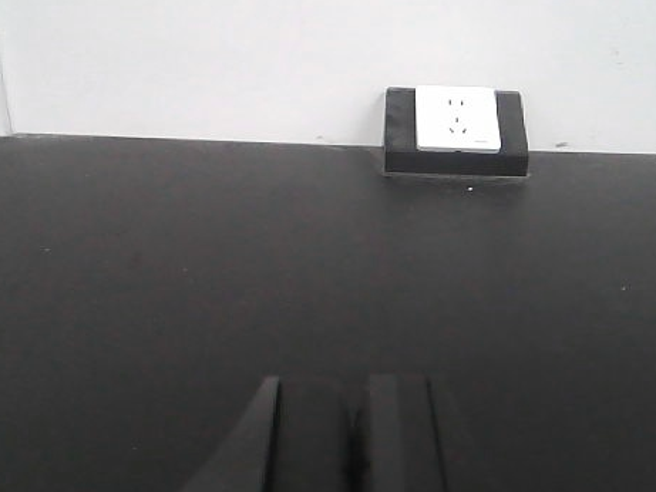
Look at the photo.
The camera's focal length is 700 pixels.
the surface at (70, 404) vs the surface at (266, 484) closest = the surface at (266, 484)
3D distance between the surface at (34, 489) and the surface at (88, 305) = 17.0 centimeters
camera-to-surface at (481, 228) distance = 61.1 centimeters
